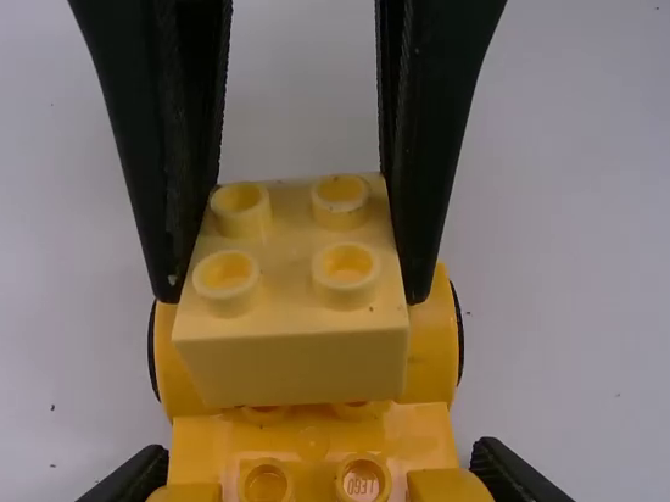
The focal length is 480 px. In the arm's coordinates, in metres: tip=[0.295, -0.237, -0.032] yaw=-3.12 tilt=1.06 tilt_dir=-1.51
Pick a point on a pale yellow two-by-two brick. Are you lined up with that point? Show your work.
Pale yellow two-by-two brick: at (292, 363)
Going straight down, the gripper lands at: (321, 469)
Gap right in the image ≈ -0.002 m
Gap up in the image ≈ 0.006 m
Image right, in the arm's axes = (cos(yaw), sin(yaw)) = (cos(-3.12), sin(-3.12)) = (-1.000, -0.022)
Image up, in the arm's axes = (-sin(yaw), cos(yaw)) = (0.022, -1.000)
Move = gap right × image right + gap up × image up = -0.002 × (-1.000, -0.022) + 0.006 × (0.022, -1.000) = (0.002, -0.006) m
Goal = tip + move = (0.295, -0.237) + (0.002, -0.006) = (0.297, -0.243) m
Distance to move = √(0.002² + (-0.006)²) = 0.006 m
Lined up (within 0.02 m)? 0.006 < 0.02, so yes
